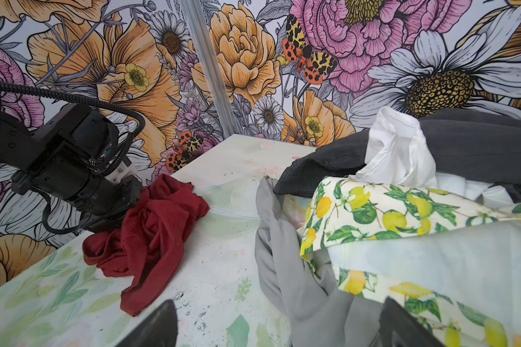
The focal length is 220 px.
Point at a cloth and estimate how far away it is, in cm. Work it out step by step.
Pixel: (140, 251)
Edge pixels: (126, 212), (176, 270)
Apparent span = √((176 - 126)² + (270 - 212)²) = 77 px
Actual span ≈ 12.8 cm
Distance = focal length · actual span / apparent span = 220 · 12.8 / 77 = 36.6 cm
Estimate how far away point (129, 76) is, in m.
0.580
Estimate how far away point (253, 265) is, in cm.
36.1
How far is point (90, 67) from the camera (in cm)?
51.9
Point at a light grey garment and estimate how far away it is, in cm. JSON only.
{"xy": [334, 319], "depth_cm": 21.5}
